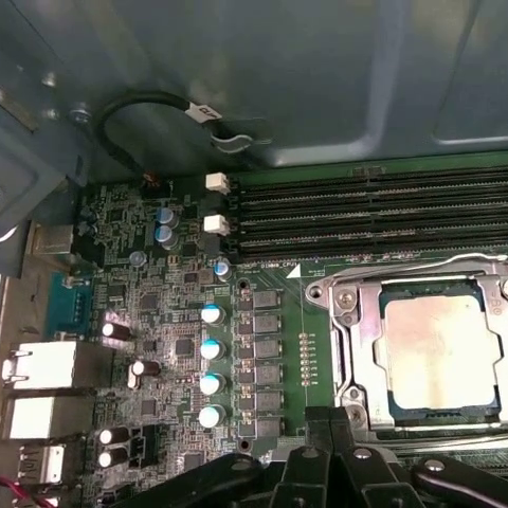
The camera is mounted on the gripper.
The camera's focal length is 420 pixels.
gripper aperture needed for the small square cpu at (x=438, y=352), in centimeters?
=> roughly 4.9 centimeters
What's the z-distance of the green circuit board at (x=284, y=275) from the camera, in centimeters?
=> Maybe 18.7 centimeters.
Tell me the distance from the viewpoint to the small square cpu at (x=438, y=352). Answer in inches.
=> 6.5 inches from the camera.
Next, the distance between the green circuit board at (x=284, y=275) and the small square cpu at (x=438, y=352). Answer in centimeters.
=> 7.2 centimeters or so.
